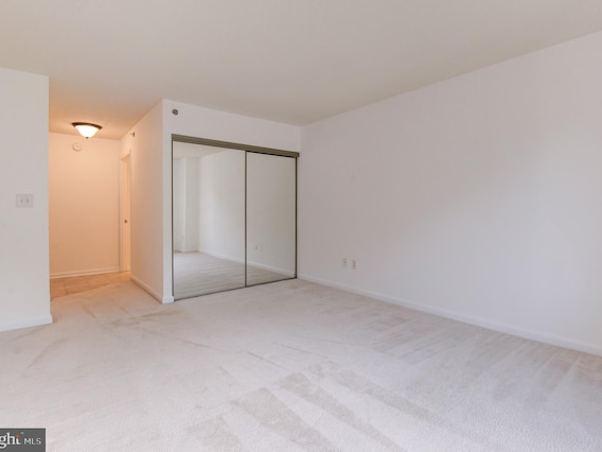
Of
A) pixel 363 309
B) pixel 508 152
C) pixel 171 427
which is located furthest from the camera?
pixel 363 309

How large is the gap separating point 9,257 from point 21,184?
2.34 ft

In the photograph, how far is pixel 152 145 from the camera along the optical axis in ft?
14.6

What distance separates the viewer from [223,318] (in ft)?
11.6

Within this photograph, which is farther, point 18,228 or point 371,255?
point 371,255

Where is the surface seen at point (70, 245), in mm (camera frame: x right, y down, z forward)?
(-3949, 338, 5859)

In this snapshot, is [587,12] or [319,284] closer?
[587,12]

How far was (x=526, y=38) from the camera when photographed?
2.63 metres

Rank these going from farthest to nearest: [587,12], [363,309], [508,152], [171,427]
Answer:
[363,309] → [508,152] → [587,12] → [171,427]

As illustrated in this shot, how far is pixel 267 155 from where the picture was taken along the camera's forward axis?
520cm

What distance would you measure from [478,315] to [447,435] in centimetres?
193

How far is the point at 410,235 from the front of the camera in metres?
3.91

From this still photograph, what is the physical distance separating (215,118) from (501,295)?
398 cm

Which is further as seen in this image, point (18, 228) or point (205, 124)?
point (205, 124)

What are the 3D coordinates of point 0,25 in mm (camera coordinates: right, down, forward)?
(-2204, -1467, 2525)

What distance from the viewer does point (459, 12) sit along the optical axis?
7.45 feet

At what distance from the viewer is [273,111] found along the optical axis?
4.64 metres

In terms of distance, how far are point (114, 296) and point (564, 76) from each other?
17.8ft

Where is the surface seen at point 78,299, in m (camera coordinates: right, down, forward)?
(-2.82, 0.94, 4.34)

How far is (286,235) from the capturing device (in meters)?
5.48

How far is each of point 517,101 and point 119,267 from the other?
662 cm

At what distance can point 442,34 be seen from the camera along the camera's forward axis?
257cm

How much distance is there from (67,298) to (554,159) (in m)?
5.63
